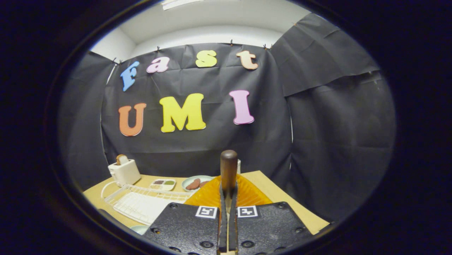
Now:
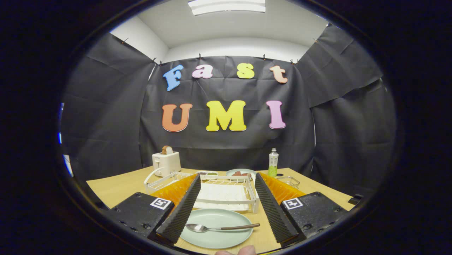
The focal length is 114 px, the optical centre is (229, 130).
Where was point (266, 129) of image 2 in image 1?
[230, 126]
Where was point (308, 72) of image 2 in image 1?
[284, 57]
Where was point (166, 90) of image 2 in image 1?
[122, 90]
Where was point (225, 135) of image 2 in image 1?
[183, 135]
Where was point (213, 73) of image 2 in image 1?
[169, 65]
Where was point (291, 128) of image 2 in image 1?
[262, 122]
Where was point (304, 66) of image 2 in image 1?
[279, 50]
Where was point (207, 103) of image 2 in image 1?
[160, 100]
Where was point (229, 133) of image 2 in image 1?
[187, 133]
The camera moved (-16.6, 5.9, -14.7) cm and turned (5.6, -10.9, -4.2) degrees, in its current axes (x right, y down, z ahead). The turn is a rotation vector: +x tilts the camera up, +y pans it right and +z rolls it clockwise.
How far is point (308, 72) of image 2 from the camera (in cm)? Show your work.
In image 1: (284, 57)
Lens distortion: too large to triangulate
Estimated depth ≈ 84.0 cm
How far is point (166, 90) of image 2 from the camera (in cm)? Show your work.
In image 1: (122, 90)
Lens distortion: too large to triangulate
Estimated depth ≈ 97.9 cm
